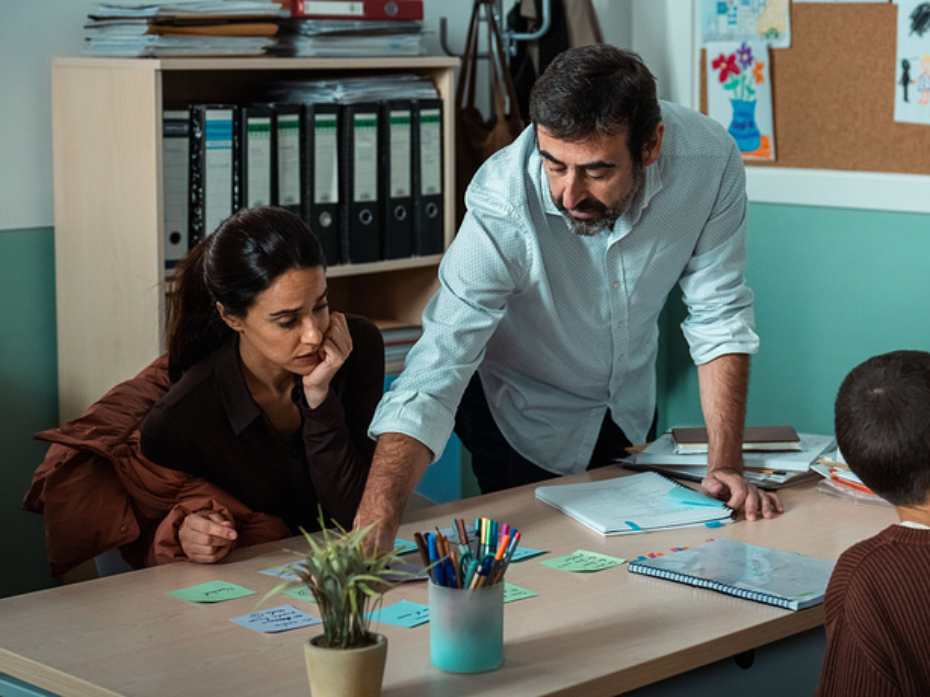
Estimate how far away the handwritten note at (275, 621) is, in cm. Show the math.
Edge pixels: (232, 619), (320, 622)
Real size ≈ 10.2 cm
Size in pixels = √((320 − 232)² + (622 − 619)²) = 88 px
Focal length ≈ 1340 px
Distance from the camera = focal length × real size ÷ size in pixels = 1340 × 10.2 ÷ 88 = 155.3 cm
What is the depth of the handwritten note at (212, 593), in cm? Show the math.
Edge pixels: (169, 592), (255, 593)
Real size ≈ 10.7 cm
Size in pixels = √((255 − 169)² + (593 − 592)²) = 86 px
Distance from the camera = focal length × real size ÷ size in pixels = 1340 × 10.7 ÷ 86 = 166.7 cm
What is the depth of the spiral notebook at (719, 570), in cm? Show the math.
Edge pixels: (633, 560), (822, 601)
Real size ≈ 24.9 cm
Size in pixels = √((822 − 633)² + (601 − 560)²) = 193 px
Distance from the camera = focal length × real size ÷ size in pixels = 1340 × 24.9 ÷ 193 = 172.9 cm
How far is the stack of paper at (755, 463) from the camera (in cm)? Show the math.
Edge pixels: (622, 460), (817, 460)
Real size ≈ 32.3 cm
Size in pixels = 817 − 622 = 195 px
Distance from the camera = focal length × real size ÷ size in pixels = 1340 × 32.3 ÷ 195 = 222.0 cm
